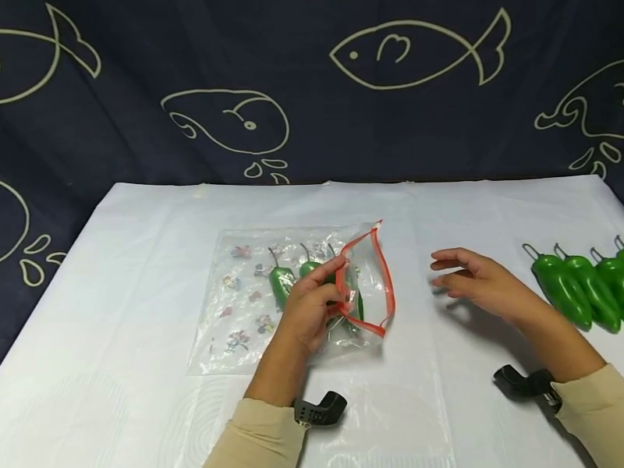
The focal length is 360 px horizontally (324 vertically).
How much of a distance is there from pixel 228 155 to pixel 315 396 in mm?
477

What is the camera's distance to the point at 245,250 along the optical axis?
618 mm

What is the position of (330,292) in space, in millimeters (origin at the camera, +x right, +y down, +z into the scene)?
(23, 79, 446)

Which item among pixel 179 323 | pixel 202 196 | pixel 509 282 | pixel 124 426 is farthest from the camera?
pixel 202 196

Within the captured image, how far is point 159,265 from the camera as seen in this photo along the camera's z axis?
2.035 ft

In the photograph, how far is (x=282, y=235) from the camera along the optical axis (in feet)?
2.064

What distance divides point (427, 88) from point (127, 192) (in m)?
0.621

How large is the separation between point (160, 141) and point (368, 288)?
1.536 feet

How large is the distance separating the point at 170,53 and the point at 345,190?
1.268 ft

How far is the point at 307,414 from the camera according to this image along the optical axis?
0.404m

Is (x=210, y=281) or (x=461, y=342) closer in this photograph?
(x=461, y=342)

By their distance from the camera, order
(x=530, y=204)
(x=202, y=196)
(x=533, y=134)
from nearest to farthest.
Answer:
(x=533, y=134)
(x=530, y=204)
(x=202, y=196)

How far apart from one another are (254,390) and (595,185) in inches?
28.59

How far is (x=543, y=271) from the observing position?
0.538m

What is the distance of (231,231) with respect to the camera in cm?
64.5

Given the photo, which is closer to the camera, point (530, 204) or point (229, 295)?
point (229, 295)

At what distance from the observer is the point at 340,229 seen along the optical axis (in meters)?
0.623

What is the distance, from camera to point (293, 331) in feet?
1.387

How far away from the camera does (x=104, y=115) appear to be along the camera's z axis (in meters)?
0.645

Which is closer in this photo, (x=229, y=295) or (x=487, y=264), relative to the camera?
(x=487, y=264)

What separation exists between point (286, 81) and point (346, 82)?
3.46 inches

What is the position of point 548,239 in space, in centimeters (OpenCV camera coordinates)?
(39.4, 1.0, 59.7)

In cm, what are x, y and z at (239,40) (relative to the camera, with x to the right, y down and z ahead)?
(-9.4, -28.1, 47.4)
